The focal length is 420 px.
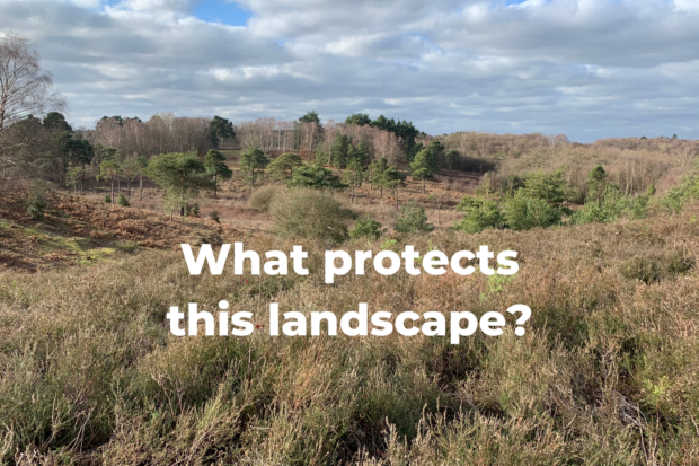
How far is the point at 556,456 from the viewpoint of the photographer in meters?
2.15

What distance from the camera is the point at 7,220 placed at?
20297mm

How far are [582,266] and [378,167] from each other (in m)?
56.3

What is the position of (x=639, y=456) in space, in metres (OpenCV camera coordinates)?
(1.59, 1.22, 2.29)

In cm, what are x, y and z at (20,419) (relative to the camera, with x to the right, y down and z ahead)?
(-172, 97, 219)

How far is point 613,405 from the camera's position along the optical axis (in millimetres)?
2578

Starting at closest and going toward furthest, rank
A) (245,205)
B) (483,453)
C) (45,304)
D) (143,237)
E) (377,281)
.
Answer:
(483,453) → (45,304) → (377,281) → (143,237) → (245,205)

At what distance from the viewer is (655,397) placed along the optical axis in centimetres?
268

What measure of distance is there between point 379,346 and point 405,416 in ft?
3.49

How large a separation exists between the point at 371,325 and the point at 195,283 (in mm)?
3504

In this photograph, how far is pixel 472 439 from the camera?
7.26ft

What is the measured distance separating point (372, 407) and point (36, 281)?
6706mm

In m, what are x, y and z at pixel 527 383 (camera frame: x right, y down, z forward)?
(1.20, 1.02, 2.84)

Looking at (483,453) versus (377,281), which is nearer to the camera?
(483,453)

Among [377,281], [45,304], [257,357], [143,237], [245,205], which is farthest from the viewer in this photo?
[245,205]

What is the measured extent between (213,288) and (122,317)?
1.67m

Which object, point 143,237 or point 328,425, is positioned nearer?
point 328,425

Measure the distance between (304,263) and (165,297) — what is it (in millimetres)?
2844

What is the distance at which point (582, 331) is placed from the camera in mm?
3889

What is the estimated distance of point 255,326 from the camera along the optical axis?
3775 millimetres

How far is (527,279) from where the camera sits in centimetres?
527

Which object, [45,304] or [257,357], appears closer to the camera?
[257,357]

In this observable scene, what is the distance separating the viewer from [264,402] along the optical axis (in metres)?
2.71
